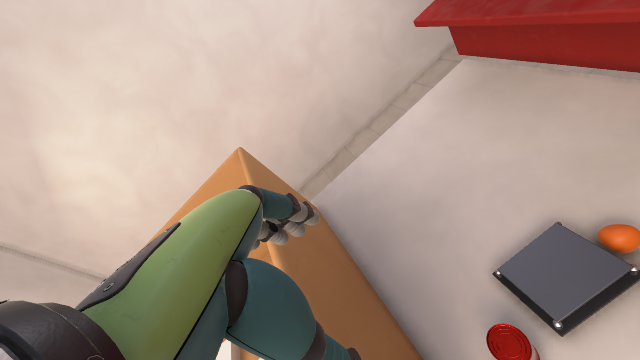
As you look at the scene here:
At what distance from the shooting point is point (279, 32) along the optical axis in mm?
1921

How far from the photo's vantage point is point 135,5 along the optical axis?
1.607 meters

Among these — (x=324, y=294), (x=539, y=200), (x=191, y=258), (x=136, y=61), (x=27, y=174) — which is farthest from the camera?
(x=27, y=174)

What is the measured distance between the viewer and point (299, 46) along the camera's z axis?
2.009m

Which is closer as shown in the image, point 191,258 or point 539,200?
point 191,258

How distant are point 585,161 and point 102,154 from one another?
2625 millimetres

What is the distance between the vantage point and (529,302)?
49.6cm

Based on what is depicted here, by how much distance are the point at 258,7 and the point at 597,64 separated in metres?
1.858

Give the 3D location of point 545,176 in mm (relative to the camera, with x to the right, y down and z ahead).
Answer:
(540, -8, 617)

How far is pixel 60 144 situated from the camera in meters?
1.830

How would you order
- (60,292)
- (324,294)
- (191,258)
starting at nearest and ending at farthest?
(191,258) → (324,294) → (60,292)

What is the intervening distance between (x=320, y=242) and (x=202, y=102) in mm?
1769

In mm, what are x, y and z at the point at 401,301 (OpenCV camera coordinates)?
(209, 312, 661)

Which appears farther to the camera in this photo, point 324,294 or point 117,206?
point 117,206

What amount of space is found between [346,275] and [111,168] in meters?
2.213

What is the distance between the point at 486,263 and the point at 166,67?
7.019ft

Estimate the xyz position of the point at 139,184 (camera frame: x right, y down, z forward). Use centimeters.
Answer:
(-149.3, 3.7, 213.0)

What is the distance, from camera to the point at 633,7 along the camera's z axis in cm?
44.9

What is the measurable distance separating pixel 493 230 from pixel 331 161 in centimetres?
199.6

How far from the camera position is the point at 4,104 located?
163.7 cm

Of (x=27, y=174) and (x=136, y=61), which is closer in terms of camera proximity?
(x=136, y=61)

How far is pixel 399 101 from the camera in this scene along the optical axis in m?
2.427

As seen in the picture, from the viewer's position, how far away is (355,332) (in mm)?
395
